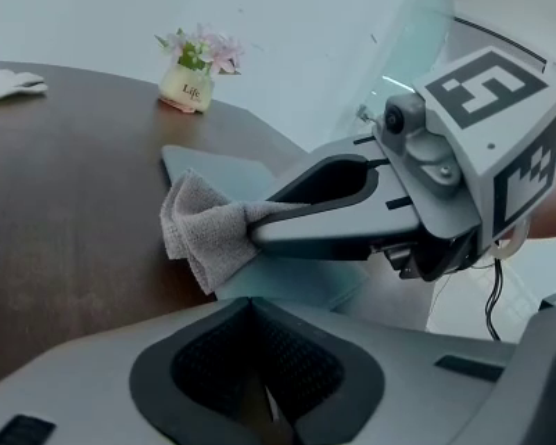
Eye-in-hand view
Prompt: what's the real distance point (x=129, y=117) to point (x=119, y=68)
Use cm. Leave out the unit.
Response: 37.5

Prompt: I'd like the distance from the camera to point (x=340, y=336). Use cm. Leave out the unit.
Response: 7.3

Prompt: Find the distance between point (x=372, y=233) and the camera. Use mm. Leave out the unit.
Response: 111

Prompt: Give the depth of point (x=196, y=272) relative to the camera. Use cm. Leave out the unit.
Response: 11.4

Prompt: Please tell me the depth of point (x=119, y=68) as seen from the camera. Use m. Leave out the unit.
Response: 0.404

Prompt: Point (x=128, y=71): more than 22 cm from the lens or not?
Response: yep

